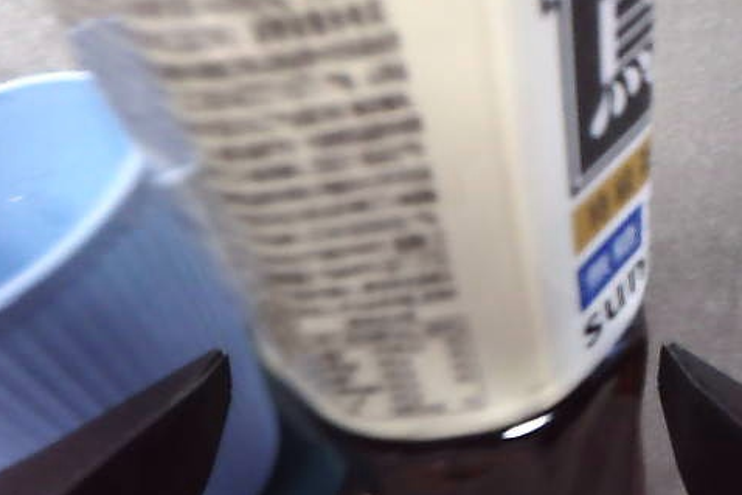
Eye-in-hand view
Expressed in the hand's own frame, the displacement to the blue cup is 6.3 centimetres left, 1.5 centimetres up and 0.4 centimetres forward.
